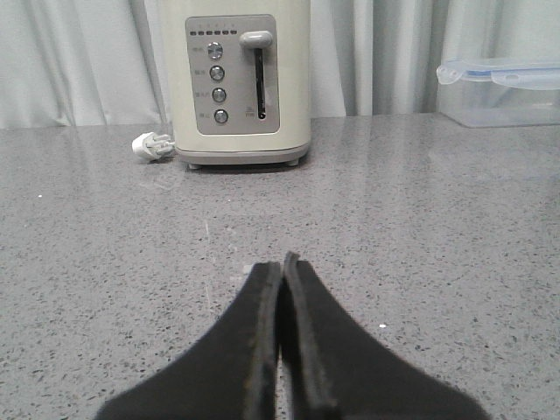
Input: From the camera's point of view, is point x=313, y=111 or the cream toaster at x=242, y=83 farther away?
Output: Point x=313, y=111.
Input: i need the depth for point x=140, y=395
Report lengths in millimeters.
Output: 61 millimeters.
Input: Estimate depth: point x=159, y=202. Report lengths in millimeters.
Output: 391 millimeters.
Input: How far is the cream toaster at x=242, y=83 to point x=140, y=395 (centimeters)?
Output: 37.3 centimeters.
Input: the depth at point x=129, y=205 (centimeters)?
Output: 38.9 centimeters.
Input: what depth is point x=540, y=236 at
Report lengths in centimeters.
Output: 31.1 centimeters.
